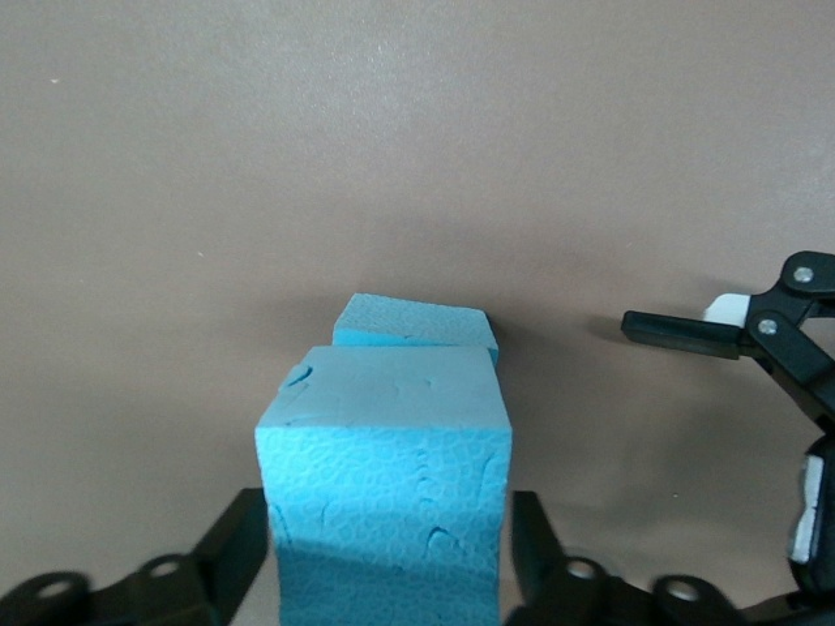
Fingertips: closer than 14 cm to the blue block at pixel (384, 442)? Return JSON.
=> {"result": true}
